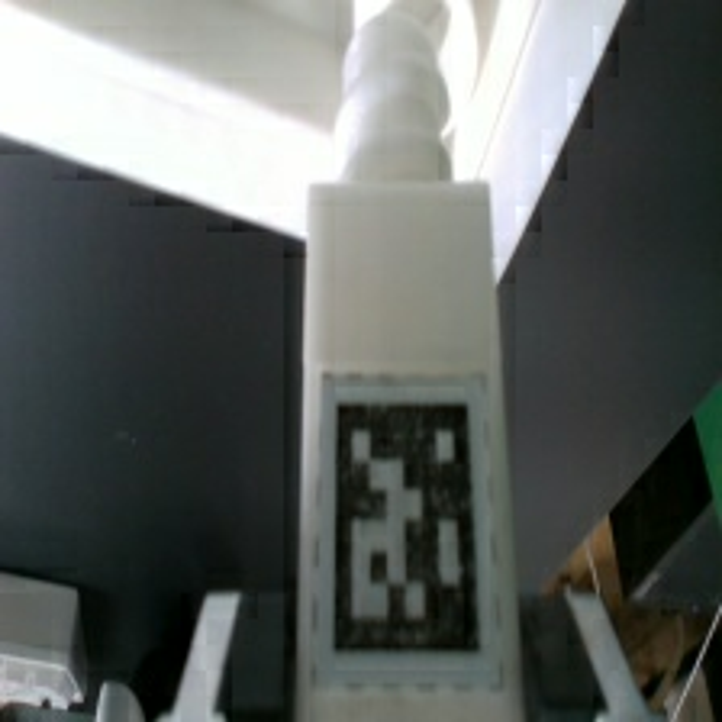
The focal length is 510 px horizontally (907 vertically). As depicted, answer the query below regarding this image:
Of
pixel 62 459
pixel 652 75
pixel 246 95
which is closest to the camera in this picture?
pixel 246 95

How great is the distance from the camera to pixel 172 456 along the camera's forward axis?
0.28m

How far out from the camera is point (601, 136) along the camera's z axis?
0.594 feet

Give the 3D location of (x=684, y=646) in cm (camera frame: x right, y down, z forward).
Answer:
(147.5, 75.8, 236.0)

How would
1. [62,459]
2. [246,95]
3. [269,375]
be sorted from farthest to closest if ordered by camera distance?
[62,459]
[269,375]
[246,95]

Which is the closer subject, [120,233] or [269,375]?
[120,233]

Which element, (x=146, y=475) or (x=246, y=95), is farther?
(x=146, y=475)

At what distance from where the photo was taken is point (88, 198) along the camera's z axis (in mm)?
195

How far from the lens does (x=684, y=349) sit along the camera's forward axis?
0.24 metres

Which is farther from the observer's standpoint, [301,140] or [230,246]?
[230,246]

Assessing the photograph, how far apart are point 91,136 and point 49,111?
0.01 metres

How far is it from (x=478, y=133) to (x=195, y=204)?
110mm

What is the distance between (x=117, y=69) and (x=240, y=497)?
7.54 inches

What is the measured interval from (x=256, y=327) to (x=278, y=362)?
1.8 cm

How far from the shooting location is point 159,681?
1.305 feet

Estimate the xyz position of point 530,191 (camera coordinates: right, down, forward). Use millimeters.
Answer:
(50, -28, 156)

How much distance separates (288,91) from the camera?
14.4 centimetres

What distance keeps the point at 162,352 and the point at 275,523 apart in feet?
0.35

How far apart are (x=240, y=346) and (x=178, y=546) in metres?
0.14

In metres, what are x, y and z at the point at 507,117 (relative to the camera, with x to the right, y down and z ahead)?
(0.040, -0.038, 0.144)

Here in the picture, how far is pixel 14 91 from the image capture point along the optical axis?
0.14m

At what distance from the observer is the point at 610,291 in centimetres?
22.0

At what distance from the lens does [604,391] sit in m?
0.26
